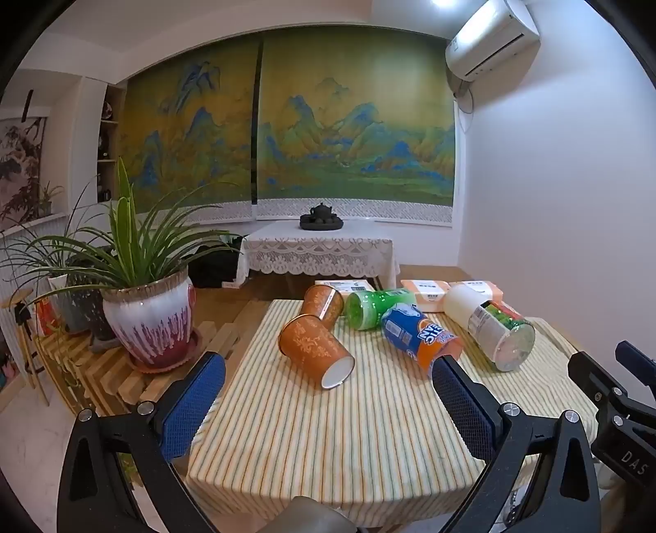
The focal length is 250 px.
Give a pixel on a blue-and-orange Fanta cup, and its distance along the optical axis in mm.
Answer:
[418,334], 319 mm

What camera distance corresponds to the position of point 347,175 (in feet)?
5.53

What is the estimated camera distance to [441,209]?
1.73 metres

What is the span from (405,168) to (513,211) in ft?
2.77

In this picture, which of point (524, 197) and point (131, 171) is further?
point (131, 171)

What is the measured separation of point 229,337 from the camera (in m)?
0.44

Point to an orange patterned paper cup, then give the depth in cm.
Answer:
(316, 354), 28.7 cm

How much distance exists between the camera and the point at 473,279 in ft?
5.17

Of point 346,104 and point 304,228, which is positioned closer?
point 304,228

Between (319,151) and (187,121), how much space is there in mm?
1140

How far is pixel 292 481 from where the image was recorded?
6.78 inches

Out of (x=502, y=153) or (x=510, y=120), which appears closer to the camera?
(x=510, y=120)

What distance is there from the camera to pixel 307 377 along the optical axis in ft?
1.04

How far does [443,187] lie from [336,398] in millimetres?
1832

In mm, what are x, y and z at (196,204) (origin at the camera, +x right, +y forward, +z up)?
(-1057, 1749, 594)

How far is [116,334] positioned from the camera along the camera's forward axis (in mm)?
269

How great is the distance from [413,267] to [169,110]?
2.44 meters

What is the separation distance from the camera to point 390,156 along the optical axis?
5.316 ft

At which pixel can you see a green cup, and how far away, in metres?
[369, 308], 0.402 metres

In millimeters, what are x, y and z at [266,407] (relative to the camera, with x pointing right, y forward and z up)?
(-74, 261, -150)

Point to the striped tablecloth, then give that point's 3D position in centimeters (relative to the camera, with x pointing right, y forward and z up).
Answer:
(328, 431), at (-0.1, 23.4, -16.2)
